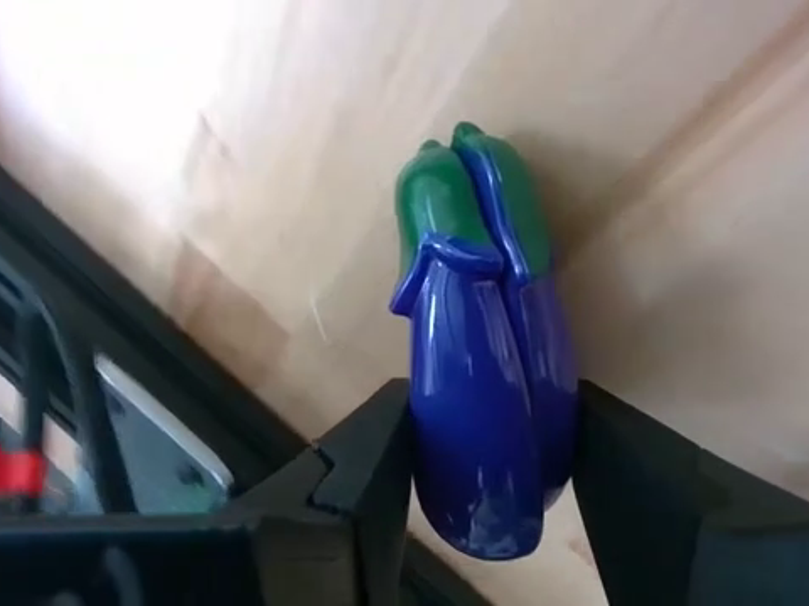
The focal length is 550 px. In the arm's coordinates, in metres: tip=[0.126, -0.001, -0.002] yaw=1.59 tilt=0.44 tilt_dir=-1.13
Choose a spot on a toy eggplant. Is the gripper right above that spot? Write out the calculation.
Toy eggplant: at (494, 377)
Going straight down, the gripper lands at: (488, 403)
Offset right in the image ≈ 0.006 m
Offset up in the image ≈ 0.022 m
Image right, in the arm's axes = (cos(yaw), sin(yaw)) = (cos(1.59), sin(1.59)) = (-0.019, 1.000)
Image up, in the arm's axes = (-sin(yaw), cos(yaw)) = (-1.000, -0.019)
Move = offset right · image right + offset up · image up = 0.006 · (-0.019, 1.000) + 0.022 · (-1.000, -0.019) = (-0.022, 0.006) m
Goal = tip + move = (0.126, -0.001) + (-0.022, 0.006) = (0.104, 0.005) m
Distance to move = √((-0.022)² + 0.006²) = 0.023 m
Lined up (within 0.02 m)? 0.023 ≥ 0.02, so no
